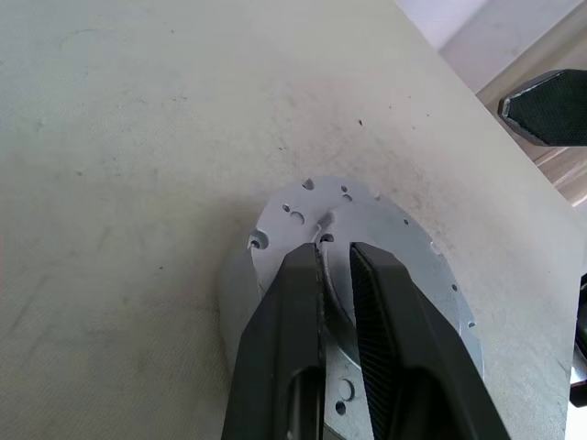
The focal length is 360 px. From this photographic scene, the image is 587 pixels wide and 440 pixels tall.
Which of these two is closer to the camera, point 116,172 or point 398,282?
point 398,282

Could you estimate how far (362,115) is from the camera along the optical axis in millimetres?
253

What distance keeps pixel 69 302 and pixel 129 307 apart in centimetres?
1.6

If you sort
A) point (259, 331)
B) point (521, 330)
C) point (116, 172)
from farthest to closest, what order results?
point (521, 330)
point (116, 172)
point (259, 331)

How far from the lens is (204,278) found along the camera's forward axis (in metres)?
0.123

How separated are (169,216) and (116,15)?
0.351ft

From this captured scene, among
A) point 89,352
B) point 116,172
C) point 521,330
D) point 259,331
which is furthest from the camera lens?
point 521,330

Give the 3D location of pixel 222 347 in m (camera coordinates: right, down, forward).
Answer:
(-0.022, 0.039, 0.113)

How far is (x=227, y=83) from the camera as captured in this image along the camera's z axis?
0.186 meters

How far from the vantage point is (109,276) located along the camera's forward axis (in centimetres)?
10.8

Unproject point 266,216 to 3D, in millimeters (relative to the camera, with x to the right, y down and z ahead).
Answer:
(-8, -1, 104)

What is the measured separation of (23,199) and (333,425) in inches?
4.15

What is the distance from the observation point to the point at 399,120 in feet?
0.932

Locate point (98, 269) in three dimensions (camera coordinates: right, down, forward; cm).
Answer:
(-5.8, 1.4, 10.8)

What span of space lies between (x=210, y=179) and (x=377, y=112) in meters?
0.166

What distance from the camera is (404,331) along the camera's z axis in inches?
2.51

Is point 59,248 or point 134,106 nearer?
point 59,248

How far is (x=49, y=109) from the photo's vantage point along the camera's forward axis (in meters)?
0.123

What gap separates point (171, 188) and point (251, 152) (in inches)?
1.87

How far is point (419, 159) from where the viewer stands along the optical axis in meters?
0.270

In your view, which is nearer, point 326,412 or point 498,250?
point 326,412

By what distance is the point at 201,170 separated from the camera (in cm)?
14.8

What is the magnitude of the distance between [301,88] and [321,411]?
19.9 centimetres
